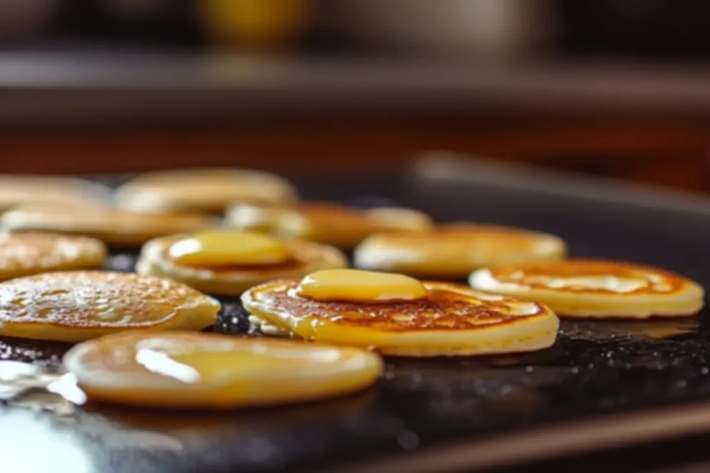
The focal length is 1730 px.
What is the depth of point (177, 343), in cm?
51.2
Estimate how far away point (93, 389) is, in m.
0.491
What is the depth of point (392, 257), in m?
0.710
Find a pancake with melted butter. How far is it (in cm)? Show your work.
Location: (216, 372)
Opposite edges: (66, 366), (381, 372)
Apparent span = √((381 - 66)² + (372 - 366)²) = 315 px
Actual span ≈ 9.0 cm
Depth = focal length · actual span / apparent span = 1730 · 9.0 / 315 = 49.4 cm
